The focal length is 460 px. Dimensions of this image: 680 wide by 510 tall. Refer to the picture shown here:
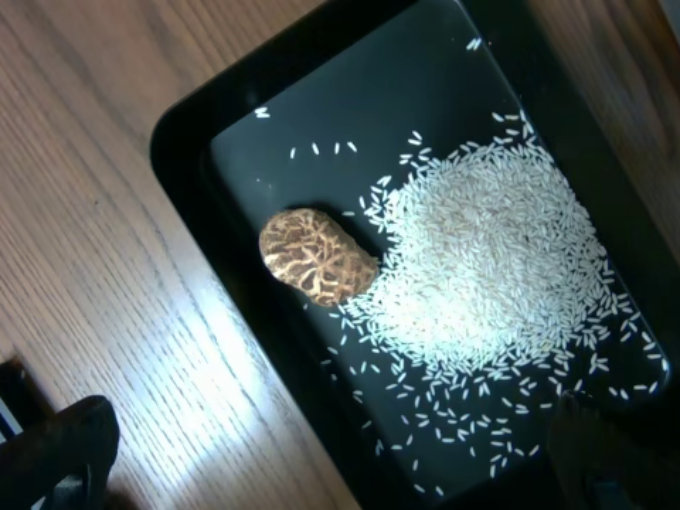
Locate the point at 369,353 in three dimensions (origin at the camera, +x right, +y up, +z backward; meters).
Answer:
(0.016, -0.056, -0.263)

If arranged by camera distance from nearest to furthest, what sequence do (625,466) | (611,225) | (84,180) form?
(625,466), (611,225), (84,180)

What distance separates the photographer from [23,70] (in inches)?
10.50

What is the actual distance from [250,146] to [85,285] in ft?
0.44

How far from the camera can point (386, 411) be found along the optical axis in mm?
266

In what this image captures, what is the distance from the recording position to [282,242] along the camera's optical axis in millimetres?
239

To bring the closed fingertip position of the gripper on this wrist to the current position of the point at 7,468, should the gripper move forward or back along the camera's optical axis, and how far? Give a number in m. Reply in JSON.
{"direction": "back", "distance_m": 0.031}

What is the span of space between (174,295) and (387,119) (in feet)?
0.52

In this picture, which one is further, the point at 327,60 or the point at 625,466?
the point at 327,60

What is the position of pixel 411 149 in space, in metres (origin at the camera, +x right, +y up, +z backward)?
(0.038, 0.057, -0.249)

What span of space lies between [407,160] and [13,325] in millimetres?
262

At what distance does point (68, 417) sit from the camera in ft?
0.26

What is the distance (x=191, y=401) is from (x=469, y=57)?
0.831 feet

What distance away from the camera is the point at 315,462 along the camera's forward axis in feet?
0.91

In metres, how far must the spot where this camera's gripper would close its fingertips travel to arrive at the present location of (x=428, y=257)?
0.17

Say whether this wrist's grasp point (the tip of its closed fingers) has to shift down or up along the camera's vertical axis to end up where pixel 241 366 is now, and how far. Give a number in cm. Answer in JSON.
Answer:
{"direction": "down", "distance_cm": 3.3}

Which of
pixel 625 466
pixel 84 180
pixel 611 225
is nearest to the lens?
pixel 625 466

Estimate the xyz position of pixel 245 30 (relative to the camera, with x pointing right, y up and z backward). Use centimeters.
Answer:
(-5.3, 12.5, -25.4)

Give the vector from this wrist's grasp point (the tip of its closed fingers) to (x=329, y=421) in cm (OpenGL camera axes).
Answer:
(-0.4, -5.9, -16.0)

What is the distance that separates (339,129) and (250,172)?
0.06m

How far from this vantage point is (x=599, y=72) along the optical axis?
24.1 cm

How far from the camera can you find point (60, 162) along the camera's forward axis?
0.27m

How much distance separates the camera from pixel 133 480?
288mm

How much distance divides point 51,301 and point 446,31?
27.9cm

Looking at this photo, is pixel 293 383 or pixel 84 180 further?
pixel 84 180

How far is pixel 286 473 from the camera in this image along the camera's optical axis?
0.915 ft
